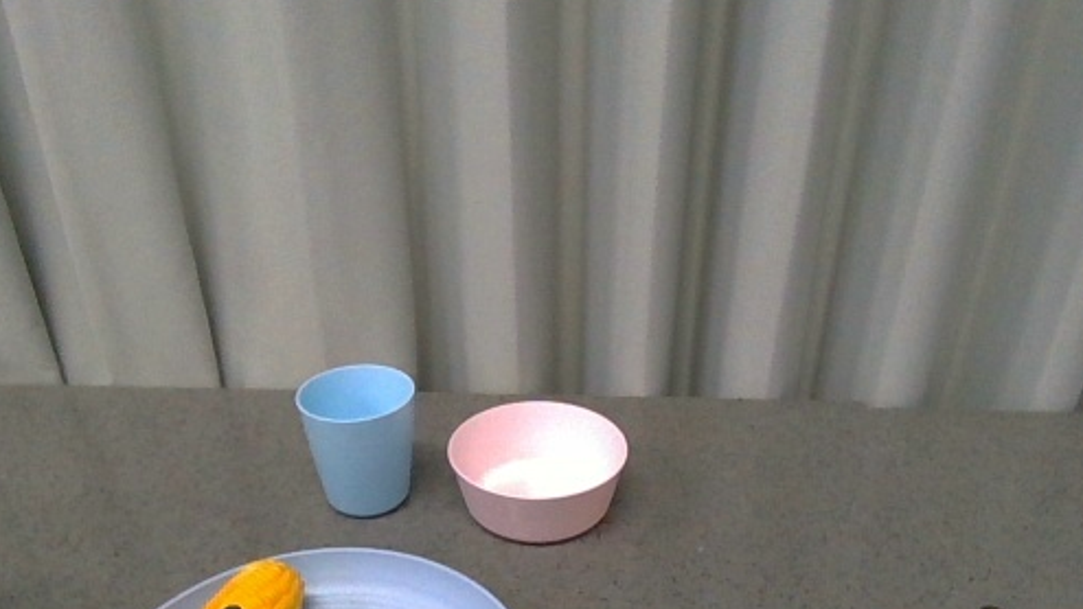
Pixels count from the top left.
Prompt: With image rows numbered from the top starting at zero, is the row number of the cup at (x=347, y=450) larger than that of the corn at (x=268, y=588)?
Response: No.

Prompt: Compared with the left side of the image, does the right side show more or less of the corn at (x=268, y=588)?
Response: Less.

Prompt: If a crop mistakenly cut the cup at (x=347, y=450) out of the photo, which half was removed, right or left?
Response: Left.

Prompt: For the corn at (x=268, y=588) to come late in a sideways sweep across the picture, which side should the sweep start on, right or left?
Response: Right.

